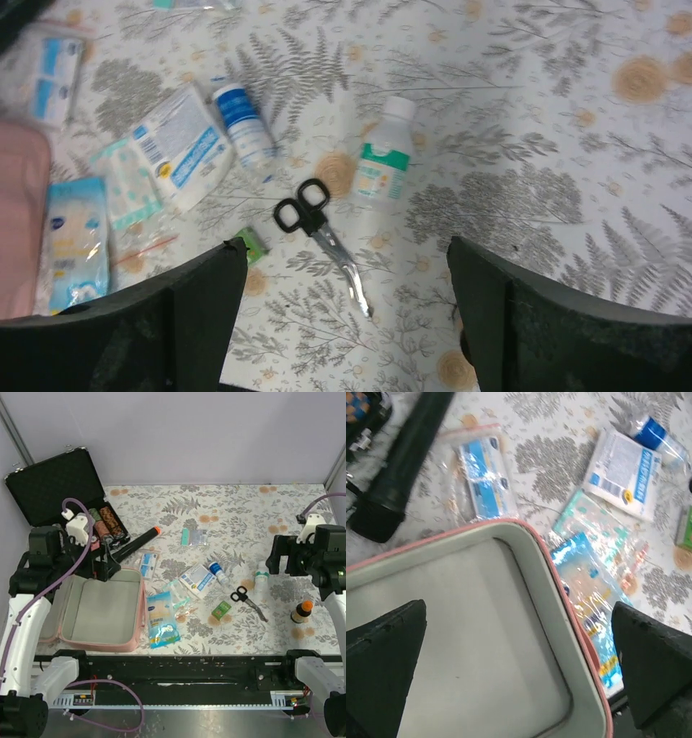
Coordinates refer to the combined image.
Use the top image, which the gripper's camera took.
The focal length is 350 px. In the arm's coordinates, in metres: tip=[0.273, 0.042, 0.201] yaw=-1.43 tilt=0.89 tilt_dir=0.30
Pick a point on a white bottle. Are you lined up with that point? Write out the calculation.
White bottle: at (381, 159)
Going straight down, the gripper lands at: (389, 219)
Gap right in the image ≈ -0.002 m
Gap up in the image ≈ 0.053 m
Image right, in the arm's axes = (cos(yaw), sin(yaw)) = (cos(-1.43), sin(-1.43)) = (0.140, -0.990)
Image up, in the arm's axes = (-sin(yaw), cos(yaw)) = (0.990, 0.140)
Move = gap right * image right + gap up * image up = -0.002 * (0.140, -0.990) + 0.053 * (0.990, 0.140) = (0.052, 0.009) m
New position = tip + move = (0.273, 0.042) + (0.052, 0.009) = (0.325, 0.051) m
Length of the move = sqrt(0.052^2 + 0.009^2) = 0.053 m
Lined up (within 0.02 m)? 0.053 >= 0.02, so no
